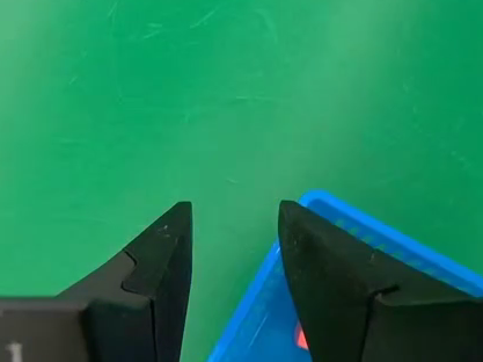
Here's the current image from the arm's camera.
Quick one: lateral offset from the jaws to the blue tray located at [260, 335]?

right 2.2 centimeters

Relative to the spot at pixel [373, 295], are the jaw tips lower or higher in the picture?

higher

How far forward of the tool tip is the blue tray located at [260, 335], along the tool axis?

6.5 centimeters

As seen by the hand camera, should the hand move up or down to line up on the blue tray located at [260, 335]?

down

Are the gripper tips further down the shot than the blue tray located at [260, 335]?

no

